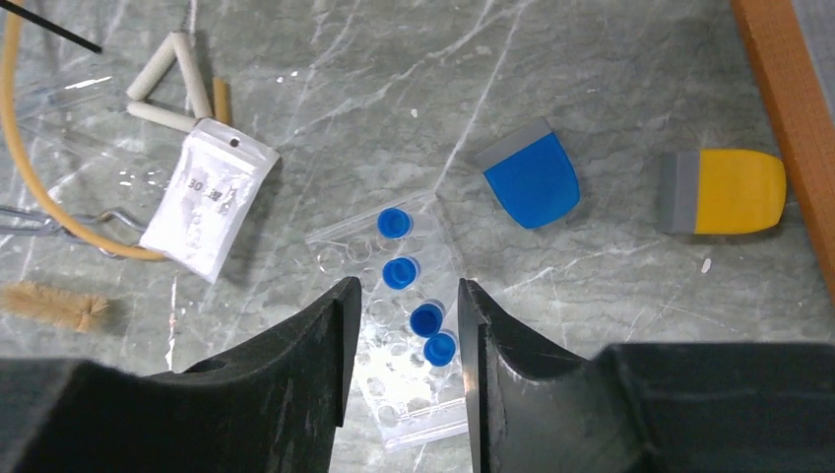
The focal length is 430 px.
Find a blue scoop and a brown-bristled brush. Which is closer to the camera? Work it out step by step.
Blue scoop: pixel (532, 177), depth ≈ 23.1 cm
Brown-bristled brush: pixel (54, 305), depth ≈ 30.3 cm
Depths: 23.1 < 30.3
Answer: blue scoop
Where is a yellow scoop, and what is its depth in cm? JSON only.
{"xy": [729, 192], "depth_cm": 21.1}
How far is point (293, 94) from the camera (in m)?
0.277
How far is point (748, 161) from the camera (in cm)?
20.9
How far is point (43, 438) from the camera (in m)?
0.031
